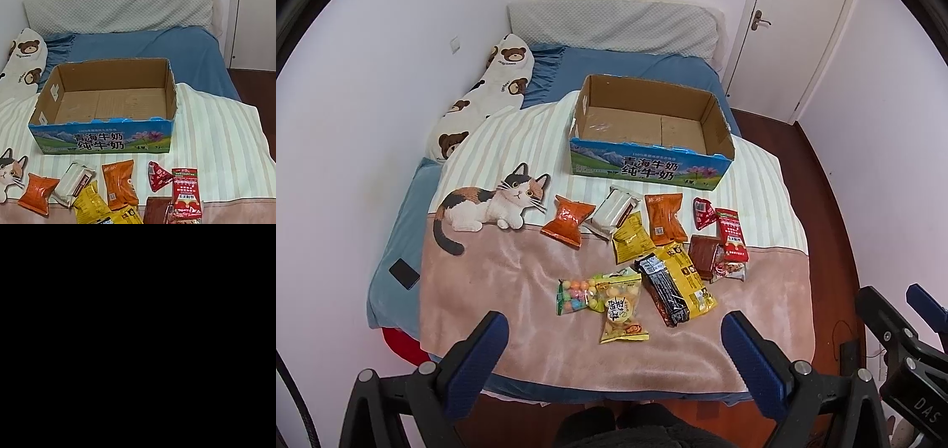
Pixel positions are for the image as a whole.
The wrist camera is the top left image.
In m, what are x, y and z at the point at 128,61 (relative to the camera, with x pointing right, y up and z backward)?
(-0.027, 0.146, -0.692)

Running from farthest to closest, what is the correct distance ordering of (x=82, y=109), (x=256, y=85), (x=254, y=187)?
1. (x=256, y=85)
2. (x=82, y=109)
3. (x=254, y=187)

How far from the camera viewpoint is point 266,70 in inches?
83.17

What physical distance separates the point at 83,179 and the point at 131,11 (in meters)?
1.564

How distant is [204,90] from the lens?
3.939 ft

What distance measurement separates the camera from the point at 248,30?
73.59 inches

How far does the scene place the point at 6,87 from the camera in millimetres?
1378

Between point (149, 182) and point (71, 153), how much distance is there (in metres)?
0.210

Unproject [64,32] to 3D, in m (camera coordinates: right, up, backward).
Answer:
(-0.600, 0.676, -1.899)

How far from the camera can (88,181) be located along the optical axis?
0.546 m

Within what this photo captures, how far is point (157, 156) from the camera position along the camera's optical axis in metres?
0.583

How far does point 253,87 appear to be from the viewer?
191.8 centimetres

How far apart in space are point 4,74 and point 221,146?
1.452 m

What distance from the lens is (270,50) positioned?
77.21 inches

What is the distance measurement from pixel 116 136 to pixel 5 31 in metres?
1.546

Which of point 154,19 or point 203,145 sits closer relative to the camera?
point 203,145

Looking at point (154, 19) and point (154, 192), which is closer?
point (154, 192)
